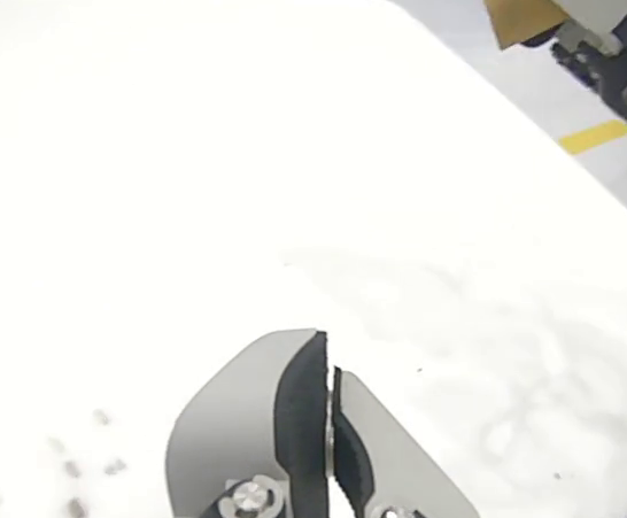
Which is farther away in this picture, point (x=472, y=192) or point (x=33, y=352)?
point (x=472, y=192)
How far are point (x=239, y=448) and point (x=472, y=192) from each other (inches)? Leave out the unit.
18.9
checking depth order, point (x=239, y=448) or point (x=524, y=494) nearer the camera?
point (x=239, y=448)
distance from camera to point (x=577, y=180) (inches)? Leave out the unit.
24.8
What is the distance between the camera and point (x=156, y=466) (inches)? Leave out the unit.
9.8
